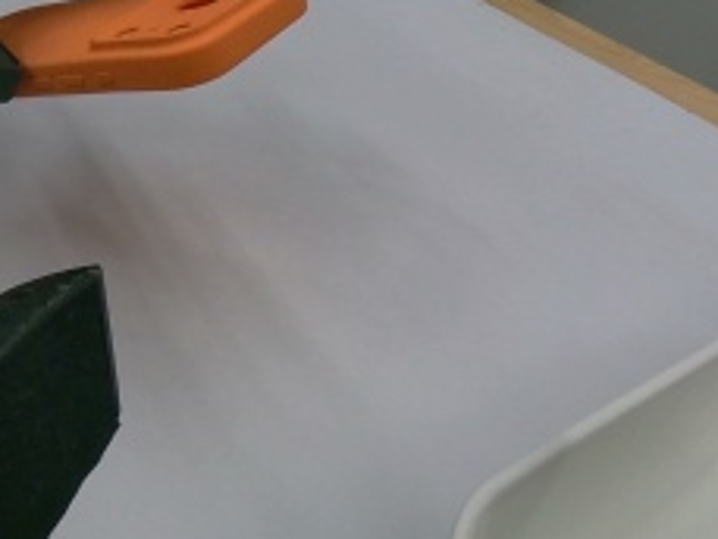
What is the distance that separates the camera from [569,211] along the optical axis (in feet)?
1.137

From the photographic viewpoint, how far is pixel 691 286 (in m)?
0.308

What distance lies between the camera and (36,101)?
0.384 metres

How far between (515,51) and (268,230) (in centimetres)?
28.0

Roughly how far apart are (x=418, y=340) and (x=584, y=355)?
0.067 m

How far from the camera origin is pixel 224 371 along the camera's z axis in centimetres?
25.2

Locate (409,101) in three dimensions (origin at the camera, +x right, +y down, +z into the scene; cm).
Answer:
(3.2, -10.5, 42.3)

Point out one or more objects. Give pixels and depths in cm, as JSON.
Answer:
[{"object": "case", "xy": [108, 29], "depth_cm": 21.8}]

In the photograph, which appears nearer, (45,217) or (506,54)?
(45,217)

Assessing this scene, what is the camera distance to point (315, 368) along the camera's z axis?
0.841ft

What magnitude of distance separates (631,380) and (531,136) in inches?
7.26

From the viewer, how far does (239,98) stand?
40.7 centimetres

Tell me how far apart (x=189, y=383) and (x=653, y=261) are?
8.62 inches

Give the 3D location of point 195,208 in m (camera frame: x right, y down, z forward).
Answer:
(-0.076, -0.029, 0.323)

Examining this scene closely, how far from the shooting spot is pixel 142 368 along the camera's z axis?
250 millimetres

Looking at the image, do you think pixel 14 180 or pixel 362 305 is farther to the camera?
pixel 14 180

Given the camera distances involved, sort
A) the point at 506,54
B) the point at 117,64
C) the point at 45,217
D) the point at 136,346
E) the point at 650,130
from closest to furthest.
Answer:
the point at 117,64 < the point at 136,346 < the point at 45,217 < the point at 650,130 < the point at 506,54

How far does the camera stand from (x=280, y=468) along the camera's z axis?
22.4cm
